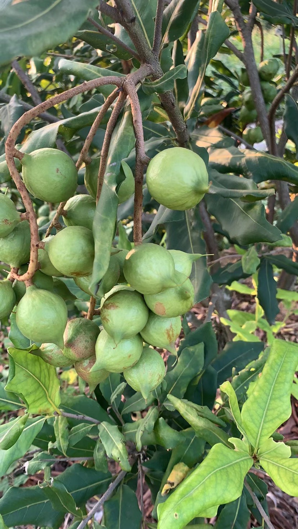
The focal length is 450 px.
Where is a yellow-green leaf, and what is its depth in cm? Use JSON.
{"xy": [271, 393], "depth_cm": 25.4}
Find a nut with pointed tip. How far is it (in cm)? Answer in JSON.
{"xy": [42, 316], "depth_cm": 21.8}
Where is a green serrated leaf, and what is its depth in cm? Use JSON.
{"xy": [34, 382], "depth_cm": 28.9}
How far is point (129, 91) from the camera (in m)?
0.219
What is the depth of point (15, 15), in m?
0.162
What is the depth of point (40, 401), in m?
0.301
